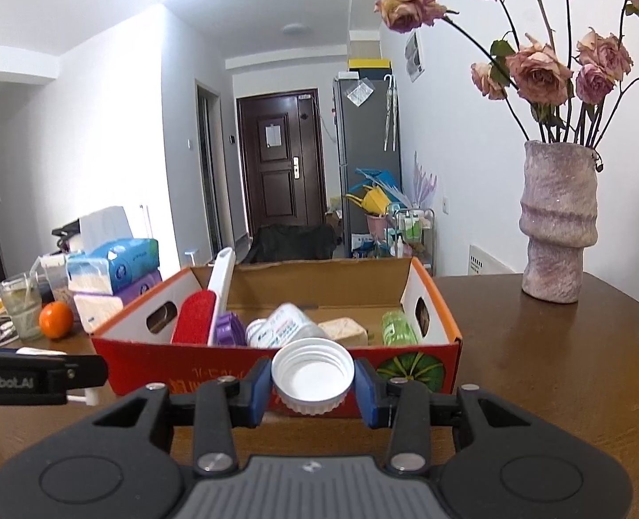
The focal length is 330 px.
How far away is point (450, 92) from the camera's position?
1.420m

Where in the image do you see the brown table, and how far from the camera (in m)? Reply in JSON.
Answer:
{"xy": [533, 389], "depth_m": 0.241}

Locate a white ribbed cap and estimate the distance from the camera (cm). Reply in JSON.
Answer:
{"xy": [312, 378], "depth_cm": 13.5}

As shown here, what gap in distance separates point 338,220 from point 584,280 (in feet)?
12.030

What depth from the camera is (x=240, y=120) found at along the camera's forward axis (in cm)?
436.9

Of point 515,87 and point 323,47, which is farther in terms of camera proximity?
point 323,47

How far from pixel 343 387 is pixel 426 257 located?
1.935 m

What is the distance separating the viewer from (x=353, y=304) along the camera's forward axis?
0.451 m

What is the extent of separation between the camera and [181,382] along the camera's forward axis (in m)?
0.248

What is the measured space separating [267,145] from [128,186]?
7.876ft

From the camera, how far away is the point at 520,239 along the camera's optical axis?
37.72 inches

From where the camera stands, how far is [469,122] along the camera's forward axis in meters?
1.264

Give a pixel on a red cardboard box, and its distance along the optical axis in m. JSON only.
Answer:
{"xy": [189, 367], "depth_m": 0.241}

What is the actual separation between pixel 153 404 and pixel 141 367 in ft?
0.714

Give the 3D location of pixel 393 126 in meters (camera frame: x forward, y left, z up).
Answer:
(2.743, -0.666, 1.206)

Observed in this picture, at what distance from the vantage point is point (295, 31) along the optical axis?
3.261 m

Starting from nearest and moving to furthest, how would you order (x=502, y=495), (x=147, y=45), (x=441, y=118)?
(x=502, y=495) → (x=441, y=118) → (x=147, y=45)

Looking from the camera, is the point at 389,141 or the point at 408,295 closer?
the point at 408,295

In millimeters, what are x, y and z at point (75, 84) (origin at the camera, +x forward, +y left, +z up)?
(2208, 2357, 1796)

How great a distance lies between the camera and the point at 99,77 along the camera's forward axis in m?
2.200
